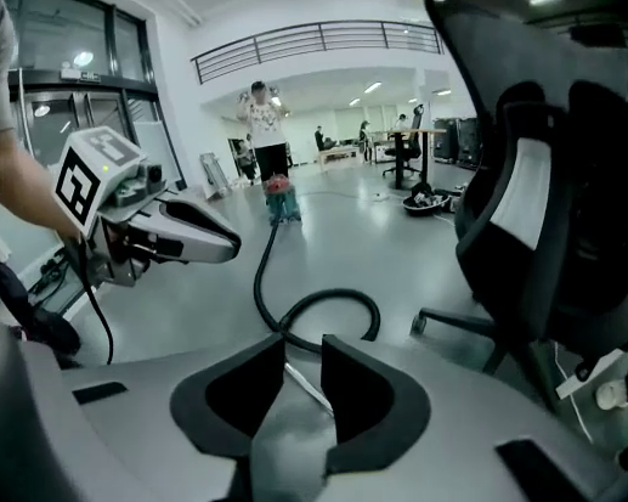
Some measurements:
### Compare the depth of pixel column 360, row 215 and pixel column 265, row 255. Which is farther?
Pixel column 360, row 215

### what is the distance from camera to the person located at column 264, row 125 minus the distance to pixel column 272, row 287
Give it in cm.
90 cm

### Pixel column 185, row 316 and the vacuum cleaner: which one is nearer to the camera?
Pixel column 185, row 316

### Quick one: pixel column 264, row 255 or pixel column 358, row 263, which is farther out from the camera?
Pixel column 264, row 255

